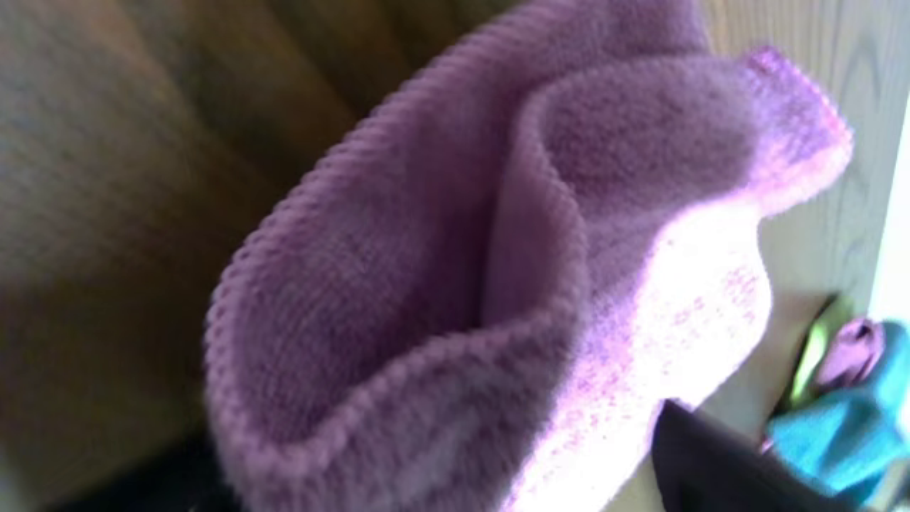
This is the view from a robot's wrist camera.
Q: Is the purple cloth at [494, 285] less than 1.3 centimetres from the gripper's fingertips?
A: Nope
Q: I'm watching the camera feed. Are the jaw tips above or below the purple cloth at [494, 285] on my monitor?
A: Below
